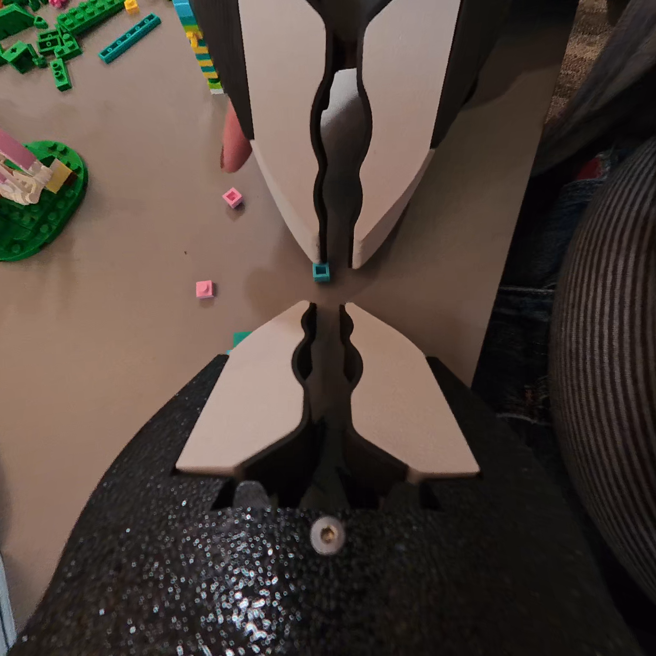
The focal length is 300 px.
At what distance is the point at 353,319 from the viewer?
114mm

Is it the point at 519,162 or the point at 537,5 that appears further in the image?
the point at 537,5

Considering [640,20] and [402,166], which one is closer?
[402,166]

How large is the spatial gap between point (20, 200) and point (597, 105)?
1.077 feet

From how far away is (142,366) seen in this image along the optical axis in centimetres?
14.6

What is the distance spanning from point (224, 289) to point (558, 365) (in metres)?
0.182

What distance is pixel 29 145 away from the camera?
0.589 ft

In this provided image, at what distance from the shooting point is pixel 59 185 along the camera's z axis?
16.4cm

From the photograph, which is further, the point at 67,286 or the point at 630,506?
the point at 67,286

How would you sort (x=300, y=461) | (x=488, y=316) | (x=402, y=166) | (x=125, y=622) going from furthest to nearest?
(x=488, y=316) → (x=402, y=166) → (x=300, y=461) → (x=125, y=622)

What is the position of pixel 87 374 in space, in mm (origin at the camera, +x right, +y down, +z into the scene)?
(-119, 23, 146)

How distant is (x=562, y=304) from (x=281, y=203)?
0.160m

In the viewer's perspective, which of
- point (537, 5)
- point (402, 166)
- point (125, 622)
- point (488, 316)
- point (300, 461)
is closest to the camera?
point (125, 622)

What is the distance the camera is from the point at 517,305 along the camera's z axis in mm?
204

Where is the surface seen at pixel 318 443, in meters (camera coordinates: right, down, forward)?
(-0.004, 0.052, 0.133)

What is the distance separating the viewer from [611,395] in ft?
0.436

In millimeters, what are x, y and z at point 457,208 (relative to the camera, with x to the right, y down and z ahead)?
(68, -63, 158)

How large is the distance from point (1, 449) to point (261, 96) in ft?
0.636

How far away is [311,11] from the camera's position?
0.088m

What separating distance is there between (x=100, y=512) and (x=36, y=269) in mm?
173

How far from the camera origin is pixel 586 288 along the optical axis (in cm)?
15.4

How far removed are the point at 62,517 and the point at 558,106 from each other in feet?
1.245

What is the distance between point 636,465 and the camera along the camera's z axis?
0.125 metres
